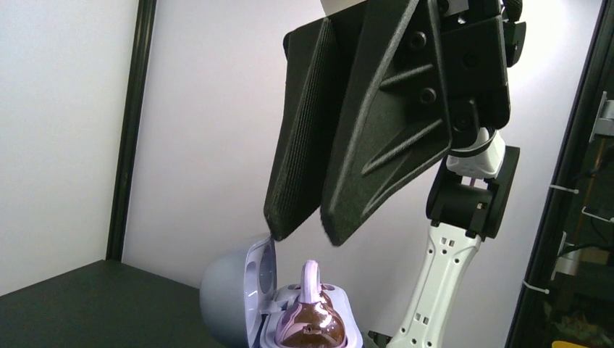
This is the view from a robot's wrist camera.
[request] Q: distance between the glossy purple earbud located at (311, 322) and point (533, 101)?
(A) 28.6 inches
(B) 49.7 inches
[reply] (A) 28.6 inches
[request] Which sits further from the lens, point (533, 101) or point (247, 335)?
(A) point (533, 101)
(B) point (247, 335)
[reply] (A) point (533, 101)
[request] Need the closer of the glossy purple earbud located at (311, 322) and point (582, 100) to the camera.
(A) point (582, 100)
(B) the glossy purple earbud located at (311, 322)
[reply] (B) the glossy purple earbud located at (311, 322)
[request] Please tell me the depth of point (452, 267) as seen from the camera.
(A) 9.6 inches
(B) 16.0 inches
[reply] (B) 16.0 inches
[request] Depth of point (346, 281) minus depth of point (450, 160)?
(A) 3.0 inches
(B) 24.9 inches
(C) 6.1 inches
(D) 12.3 inches
[reply] (D) 12.3 inches
[request] What's the camera depth reading for point (137, 109)?
(A) 15.4 inches
(B) 32.6 inches
[reply] (B) 32.6 inches
